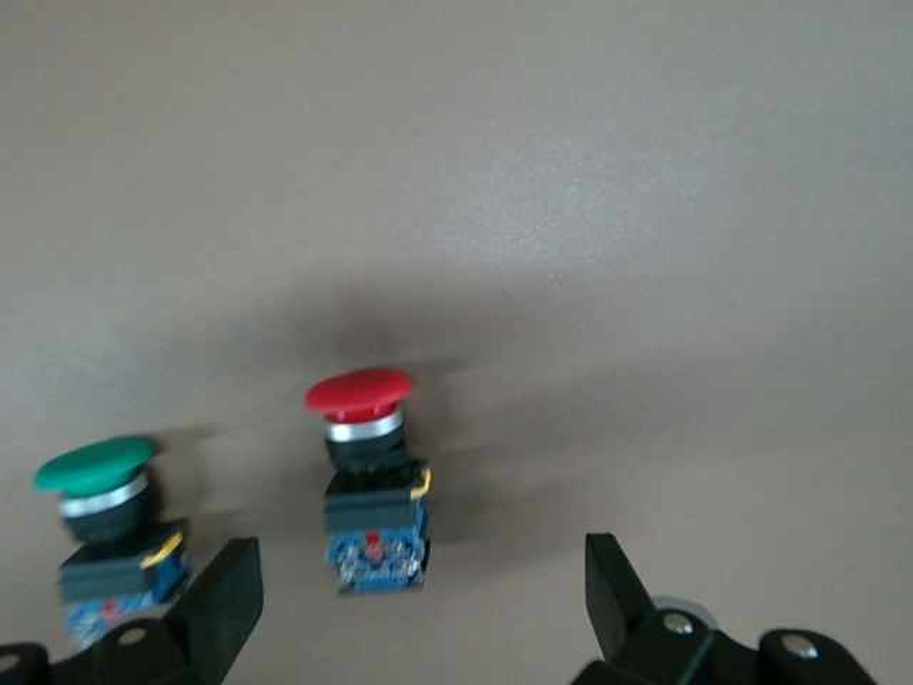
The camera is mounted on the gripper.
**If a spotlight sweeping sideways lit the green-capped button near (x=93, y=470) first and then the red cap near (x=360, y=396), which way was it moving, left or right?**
right

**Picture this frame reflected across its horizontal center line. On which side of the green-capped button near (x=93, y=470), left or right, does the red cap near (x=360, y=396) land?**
right

